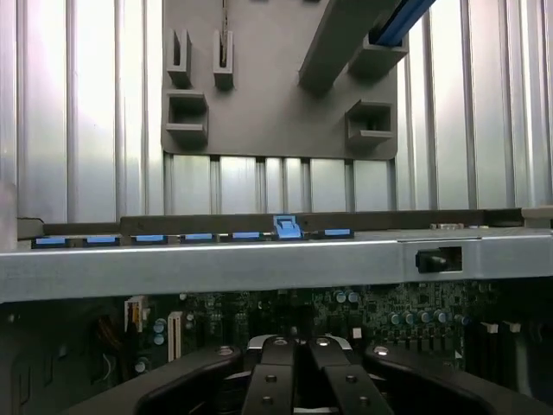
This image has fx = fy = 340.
**Question:** is the spot at column 368, row 177 more distant from the lens than the spot at column 546, row 220
[A] Yes [B] No
**Answer:** [A] Yes

**Question:** Depth check: is the spot at column 482, row 67 in front of the spot at column 429, row 259 from the camera's point of view?
[A] Yes [B] No
**Answer:** [B] No

**Question:** how far away is the spot at column 19, row 79 from the spot at column 429, row 259
[A] 348 mm [B] 202 mm
**Answer:** [A] 348 mm

**Question:** Quick one: depth of the spot at column 19, row 79?
[A] 202 mm [B] 289 mm
**Answer:** [B] 289 mm

**Question:** Determine whether the spot at column 378, row 120 is positioned at a distance of less than 180 mm from the camera.
[A] Yes [B] No
**Answer:** [B] No

**Question:** The spot at column 303, row 186 — depth?
[A] 483 mm [B] 1194 mm [C] 307 mm [D] 759 mm
**Answer:** [C] 307 mm

